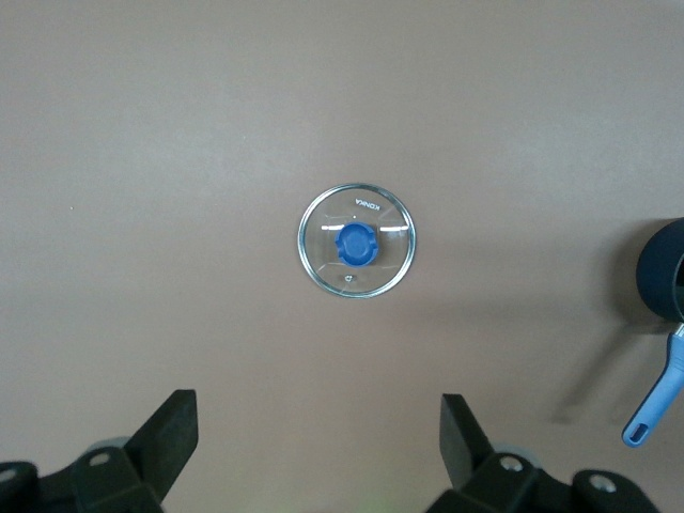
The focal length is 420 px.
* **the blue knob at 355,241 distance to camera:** 22.2 in.
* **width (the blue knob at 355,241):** 2.2 in.
